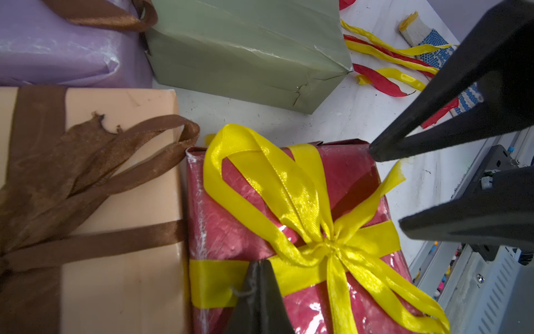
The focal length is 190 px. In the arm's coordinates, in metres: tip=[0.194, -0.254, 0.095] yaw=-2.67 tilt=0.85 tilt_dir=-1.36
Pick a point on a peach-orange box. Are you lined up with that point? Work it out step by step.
Peach-orange box: at (139, 209)
Where the gripper would land, going straight down: (262, 270)
Gap right in the image ≈ -0.064 m
Gap up in the image ≈ 0.028 m
Image right, in the arm's axes = (cos(yaw), sin(yaw)) = (cos(-2.67), sin(-2.67)) = (-0.891, -0.454)
Image up, in the arm's axes = (-sin(yaw), cos(yaw)) = (0.454, -0.891)
Move = gap right × image right + gap up × image up = -0.064 × (-0.891, -0.454) + 0.028 × (0.454, -0.891) = (0.070, 0.004) m
Goal = tip + move = (0.194, -0.254) + (0.070, 0.004) = (0.264, -0.250) m
Length of the move = √(0.070² + 0.004²) = 0.070 m
Lined up (within 0.02 m)? 0.070 ≥ 0.02, so no
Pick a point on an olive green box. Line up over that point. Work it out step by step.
Olive green box: at (246, 52)
Where the gripper would land, going straight down: (262, 270)
Gap right in the image ≈ -0.011 m
Gap up in the image ≈ 0.143 m
Image right, in the arm's axes = (cos(yaw), sin(yaw)) = (cos(-2.67), sin(-2.67)) = (-0.891, -0.454)
Image up, in the arm's axes = (-sin(yaw), cos(yaw)) = (0.454, -0.891)
Move = gap right × image right + gap up × image up = -0.011 × (-0.891, -0.454) + 0.143 × (0.454, -0.891) = (0.075, -0.122) m
Goal = tip + move = (0.194, -0.254) + (0.075, -0.122) = (0.269, -0.376) m
Length of the move = √(0.075² + (-0.122)²) = 0.143 m
Lined up before the move (within 0.02 m)? 0.143 ≥ 0.02, so no
